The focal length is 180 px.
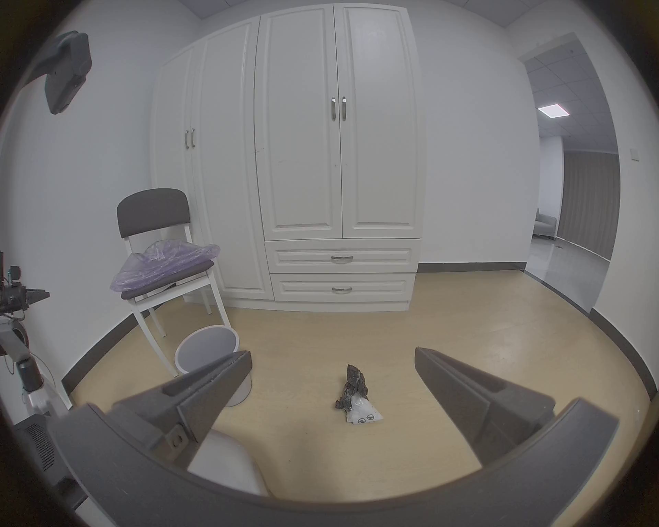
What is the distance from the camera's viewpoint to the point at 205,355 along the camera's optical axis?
55.5 centimetres

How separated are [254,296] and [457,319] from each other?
122.7 centimetres

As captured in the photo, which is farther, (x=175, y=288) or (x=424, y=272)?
(x=424, y=272)

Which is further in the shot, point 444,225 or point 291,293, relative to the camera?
point 444,225

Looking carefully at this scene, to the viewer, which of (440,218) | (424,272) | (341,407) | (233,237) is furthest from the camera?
(424,272)

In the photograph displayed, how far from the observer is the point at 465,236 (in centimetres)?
132.6

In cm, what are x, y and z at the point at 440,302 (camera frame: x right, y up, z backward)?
(74.8, -25.4, -106.7)

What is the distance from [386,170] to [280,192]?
0.50m

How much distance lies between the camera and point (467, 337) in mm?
745

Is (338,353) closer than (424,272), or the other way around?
(338,353)

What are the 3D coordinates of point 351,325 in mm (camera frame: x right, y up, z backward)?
(119, -330, -925)

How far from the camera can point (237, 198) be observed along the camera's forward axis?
0.81 metres

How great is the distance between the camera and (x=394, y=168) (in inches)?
28.21

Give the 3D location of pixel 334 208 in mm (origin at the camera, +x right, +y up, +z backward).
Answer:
(24, 261, -805)

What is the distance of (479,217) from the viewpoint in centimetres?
124.6

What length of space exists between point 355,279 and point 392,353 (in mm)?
412

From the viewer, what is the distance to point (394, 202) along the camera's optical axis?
2.546 ft

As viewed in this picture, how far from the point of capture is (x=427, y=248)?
1.40 metres

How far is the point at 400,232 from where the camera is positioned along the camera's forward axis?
2.705 feet

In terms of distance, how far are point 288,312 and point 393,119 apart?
3.789ft

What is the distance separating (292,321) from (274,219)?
56.3 centimetres

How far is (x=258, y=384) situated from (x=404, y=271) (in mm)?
858

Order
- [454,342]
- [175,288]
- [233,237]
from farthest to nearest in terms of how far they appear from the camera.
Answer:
[233,237] > [454,342] > [175,288]
